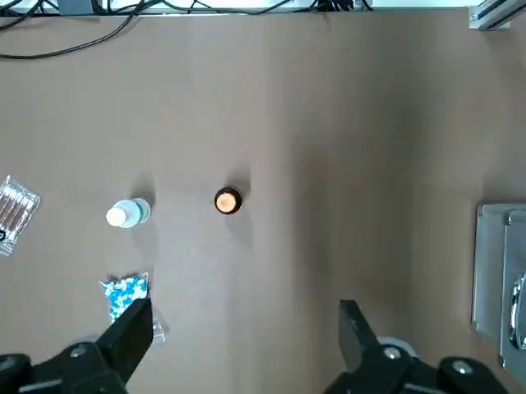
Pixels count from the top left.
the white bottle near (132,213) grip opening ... 45 millimetres
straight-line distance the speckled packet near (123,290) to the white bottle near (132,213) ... 166 millimetres
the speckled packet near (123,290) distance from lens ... 581 millimetres
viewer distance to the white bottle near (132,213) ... 513 millimetres
